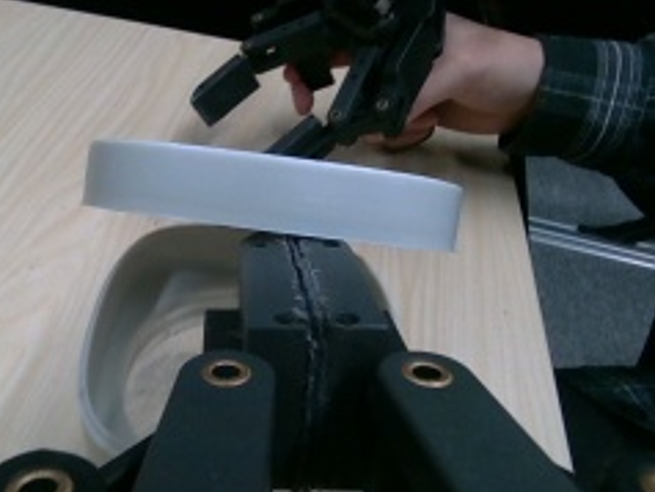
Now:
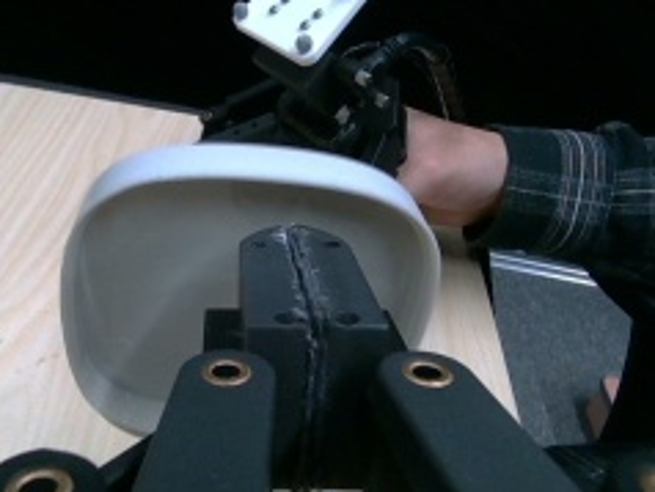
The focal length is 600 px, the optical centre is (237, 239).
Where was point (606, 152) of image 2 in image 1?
[644, 60]
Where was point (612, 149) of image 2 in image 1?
[650, 57]
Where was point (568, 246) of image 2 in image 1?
[600, 149]
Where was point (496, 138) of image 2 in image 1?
[534, 43]
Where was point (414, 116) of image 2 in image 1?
[452, 20]
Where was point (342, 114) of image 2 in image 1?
[382, 4]
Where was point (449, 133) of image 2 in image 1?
[487, 34]
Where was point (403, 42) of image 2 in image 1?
out of view
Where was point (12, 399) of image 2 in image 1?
[74, 252]
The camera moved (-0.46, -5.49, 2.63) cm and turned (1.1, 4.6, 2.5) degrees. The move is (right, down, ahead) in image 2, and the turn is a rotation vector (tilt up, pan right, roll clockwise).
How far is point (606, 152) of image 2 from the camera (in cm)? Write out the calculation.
Match in image 1: (644, 60)
Lens distortion: small
With the camera's turn undone = (644, 60) rotated by (-1.1, -4.6, -2.5) degrees = (568, 65)
Disparity in y = 65 - 152 = -87 px
Pixels from centre = 65 - 239 = -174 px
Depth = (focal length · move down - pixels from centre · move ahead) / disparity = (600 · (-5.49) - (-174) · 2.63) / (-87) = (-3294 - (-457.62)) / (-87) = -2836.38 / (-87) = 32.6 cm
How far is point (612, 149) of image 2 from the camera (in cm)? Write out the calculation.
Match in image 1: (650, 57)
Lens distortion: small
With the camera's turn undone = (650, 57) rotated by (-1.1, -4.6, -2.5) degrees = (573, 62)
Disparity in y = 62 - 149 = -87 px
Pixels from centre = 62 - 239 = -177 px
Depth = (focal length · move down - pixels from centre · move ahead) / disparity = (600 · (-5.49) - (-177) · 2.63) / (-87) = (-3294 - (-465.51)) / (-87) = -2828.49 / (-87) = 32.5 cm
